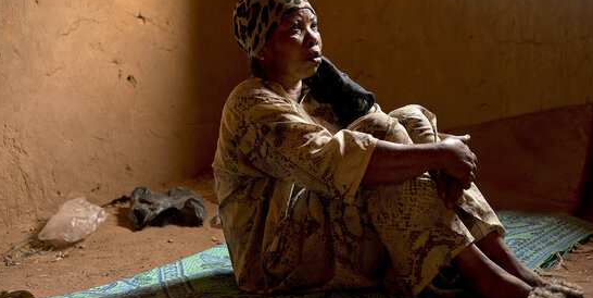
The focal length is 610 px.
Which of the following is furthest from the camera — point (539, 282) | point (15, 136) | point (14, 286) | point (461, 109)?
point (461, 109)

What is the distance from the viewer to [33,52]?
3.78 meters

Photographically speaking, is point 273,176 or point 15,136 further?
point 15,136

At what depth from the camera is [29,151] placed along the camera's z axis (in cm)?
380

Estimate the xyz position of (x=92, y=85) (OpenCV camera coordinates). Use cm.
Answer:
(-139, -43, 416)

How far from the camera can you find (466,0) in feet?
14.4

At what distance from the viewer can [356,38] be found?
5010 mm

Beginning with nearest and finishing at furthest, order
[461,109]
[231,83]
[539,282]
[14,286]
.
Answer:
[539,282] → [14,286] → [461,109] → [231,83]

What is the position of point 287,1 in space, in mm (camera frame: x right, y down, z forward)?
(-33, -532, 2204)

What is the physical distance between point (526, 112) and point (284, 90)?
8.21 ft

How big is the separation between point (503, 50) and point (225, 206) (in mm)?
2712

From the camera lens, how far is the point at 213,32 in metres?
5.13

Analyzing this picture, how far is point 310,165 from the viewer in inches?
76.9

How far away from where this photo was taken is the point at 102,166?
4273 millimetres

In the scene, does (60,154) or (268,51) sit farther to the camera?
(60,154)

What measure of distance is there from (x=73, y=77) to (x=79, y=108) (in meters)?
0.21

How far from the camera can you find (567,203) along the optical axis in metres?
3.78

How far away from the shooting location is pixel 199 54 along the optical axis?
502cm

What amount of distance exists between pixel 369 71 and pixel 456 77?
2.48 feet

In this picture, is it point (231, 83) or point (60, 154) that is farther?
point (231, 83)

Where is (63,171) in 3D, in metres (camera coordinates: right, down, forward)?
(-1.53, 0.15, 4.02)

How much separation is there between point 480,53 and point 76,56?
2.79 m

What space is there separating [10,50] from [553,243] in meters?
3.26
